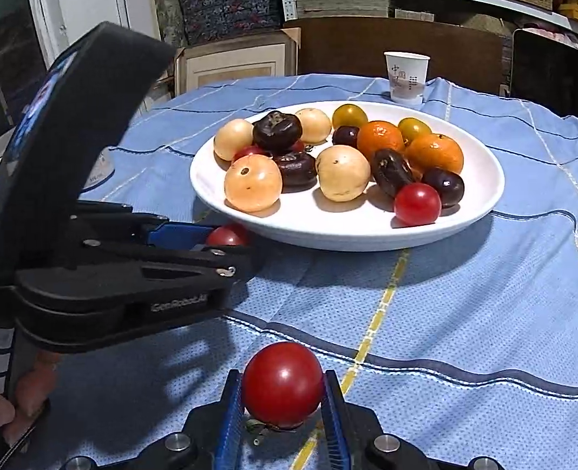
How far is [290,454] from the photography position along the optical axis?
114mm

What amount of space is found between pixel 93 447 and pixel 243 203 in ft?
0.58

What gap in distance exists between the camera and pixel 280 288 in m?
0.19

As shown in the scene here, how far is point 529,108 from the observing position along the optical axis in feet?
1.62

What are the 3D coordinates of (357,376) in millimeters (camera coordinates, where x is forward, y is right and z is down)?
(142, 32, 64)

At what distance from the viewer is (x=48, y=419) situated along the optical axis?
0.417 ft

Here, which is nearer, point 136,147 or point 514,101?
point 136,147

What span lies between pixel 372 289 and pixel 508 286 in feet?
0.29

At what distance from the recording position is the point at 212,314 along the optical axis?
0.392ft

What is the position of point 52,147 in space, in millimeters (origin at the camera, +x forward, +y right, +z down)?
(72, -63, -27)

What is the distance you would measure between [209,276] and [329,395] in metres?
0.06

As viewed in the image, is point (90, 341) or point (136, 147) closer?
point (90, 341)

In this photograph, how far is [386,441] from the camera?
0.230 ft

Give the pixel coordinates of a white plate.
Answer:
(476, 208)

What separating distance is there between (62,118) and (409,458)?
0.412 feet

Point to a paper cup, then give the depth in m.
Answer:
(406, 77), 0.461 m

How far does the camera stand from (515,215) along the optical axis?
23.1cm

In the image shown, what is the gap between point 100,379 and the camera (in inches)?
5.89
